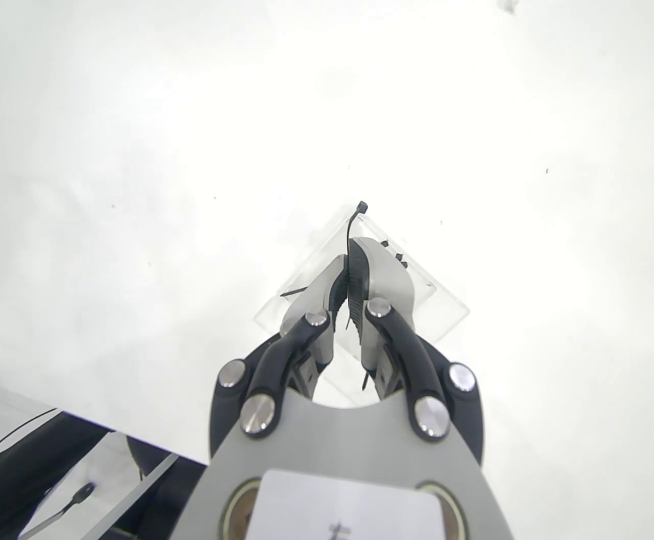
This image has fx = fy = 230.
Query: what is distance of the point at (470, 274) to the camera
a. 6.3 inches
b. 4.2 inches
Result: a
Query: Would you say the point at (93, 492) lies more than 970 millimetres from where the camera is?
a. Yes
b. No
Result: a
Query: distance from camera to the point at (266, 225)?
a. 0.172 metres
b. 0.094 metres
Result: a
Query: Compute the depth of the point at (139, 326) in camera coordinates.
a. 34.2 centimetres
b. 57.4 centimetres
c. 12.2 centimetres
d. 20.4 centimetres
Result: d
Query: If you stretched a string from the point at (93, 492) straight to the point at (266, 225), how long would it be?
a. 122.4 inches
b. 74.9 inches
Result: b
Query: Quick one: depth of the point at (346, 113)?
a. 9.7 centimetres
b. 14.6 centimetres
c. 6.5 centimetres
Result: b
